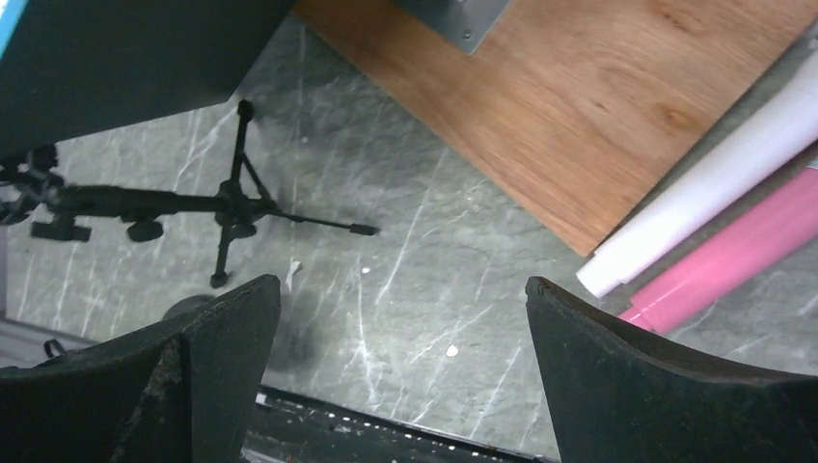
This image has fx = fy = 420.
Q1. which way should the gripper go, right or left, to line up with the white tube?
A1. Right.

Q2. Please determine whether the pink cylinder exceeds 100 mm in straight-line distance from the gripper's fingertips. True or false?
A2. True.

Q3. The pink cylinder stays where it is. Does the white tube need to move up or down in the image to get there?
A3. Down.

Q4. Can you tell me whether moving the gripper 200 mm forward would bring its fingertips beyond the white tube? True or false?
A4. True.

